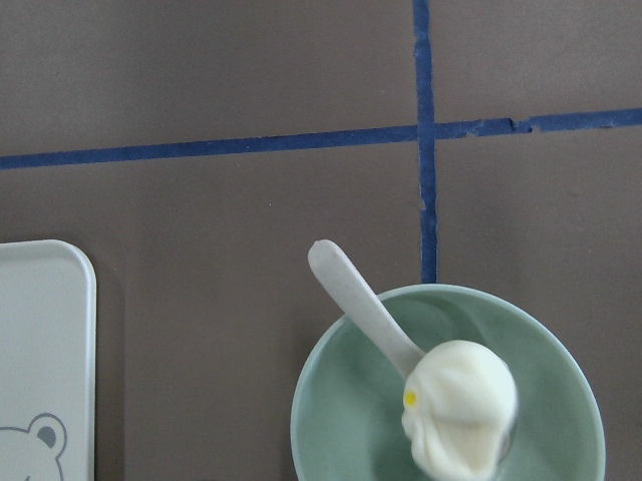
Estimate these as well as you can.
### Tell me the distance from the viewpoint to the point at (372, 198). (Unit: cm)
28.2

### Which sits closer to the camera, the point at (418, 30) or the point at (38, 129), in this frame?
point at (418, 30)

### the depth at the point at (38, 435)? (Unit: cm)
31.1

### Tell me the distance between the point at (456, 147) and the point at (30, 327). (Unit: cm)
31.0

